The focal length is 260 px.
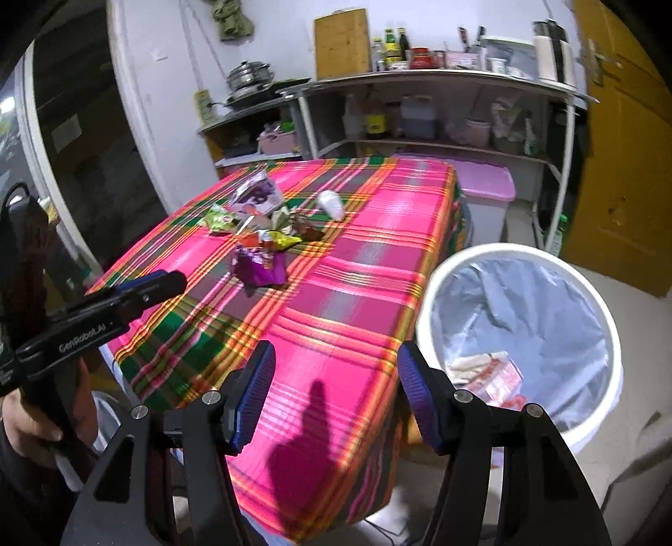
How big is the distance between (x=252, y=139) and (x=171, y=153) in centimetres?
47.9

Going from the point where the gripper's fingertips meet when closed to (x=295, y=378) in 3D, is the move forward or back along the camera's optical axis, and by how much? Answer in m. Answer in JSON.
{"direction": "forward", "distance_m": 0.048}

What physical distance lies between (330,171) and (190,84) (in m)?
1.312

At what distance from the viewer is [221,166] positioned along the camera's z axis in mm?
1330

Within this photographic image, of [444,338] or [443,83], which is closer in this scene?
[444,338]

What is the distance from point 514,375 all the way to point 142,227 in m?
3.164

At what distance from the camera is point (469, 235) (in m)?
0.540

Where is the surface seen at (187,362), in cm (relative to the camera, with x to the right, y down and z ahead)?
(-13.4, 7.4, 20.1)

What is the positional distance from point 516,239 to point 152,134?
1928 millimetres

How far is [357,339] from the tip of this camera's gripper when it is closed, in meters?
0.066

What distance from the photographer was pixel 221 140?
127.8 centimetres

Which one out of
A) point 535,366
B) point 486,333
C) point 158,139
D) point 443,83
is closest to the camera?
point 535,366

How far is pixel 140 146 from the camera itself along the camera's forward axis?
3.266 ft

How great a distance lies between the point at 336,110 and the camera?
1.083m

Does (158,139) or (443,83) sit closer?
(443,83)

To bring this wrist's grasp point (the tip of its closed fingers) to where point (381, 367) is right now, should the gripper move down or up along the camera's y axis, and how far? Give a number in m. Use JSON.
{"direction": "down", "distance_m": 0.023}

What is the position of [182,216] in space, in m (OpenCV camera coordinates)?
(-0.351, -0.151, 0.506)

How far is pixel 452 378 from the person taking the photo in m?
0.289

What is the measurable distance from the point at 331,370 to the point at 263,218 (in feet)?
0.735

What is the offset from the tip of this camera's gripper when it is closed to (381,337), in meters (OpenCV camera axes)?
(0.034, 0.005, 0.061)

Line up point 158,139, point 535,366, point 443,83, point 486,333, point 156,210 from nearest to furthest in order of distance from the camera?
point 535,366 < point 486,333 < point 443,83 < point 158,139 < point 156,210

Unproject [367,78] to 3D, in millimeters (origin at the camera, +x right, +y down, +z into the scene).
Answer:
(121, -756, 735)

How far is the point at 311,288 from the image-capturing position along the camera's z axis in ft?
0.801

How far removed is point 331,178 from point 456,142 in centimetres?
82.2

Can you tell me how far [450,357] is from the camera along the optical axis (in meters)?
0.322

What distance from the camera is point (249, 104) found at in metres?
0.991

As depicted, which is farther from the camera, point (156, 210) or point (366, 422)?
point (156, 210)
